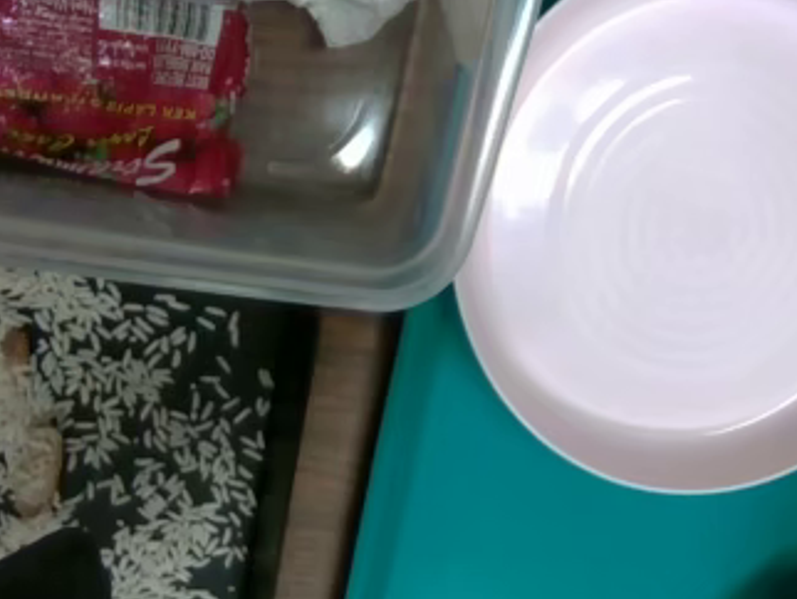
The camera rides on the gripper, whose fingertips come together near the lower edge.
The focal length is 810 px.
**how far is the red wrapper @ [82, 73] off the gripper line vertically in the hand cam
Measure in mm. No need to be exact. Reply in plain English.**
Moving 28 mm up aligns it.

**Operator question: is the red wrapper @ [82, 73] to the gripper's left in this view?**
Yep

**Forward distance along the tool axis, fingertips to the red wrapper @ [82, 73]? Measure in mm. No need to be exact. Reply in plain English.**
Estimated 158 mm.

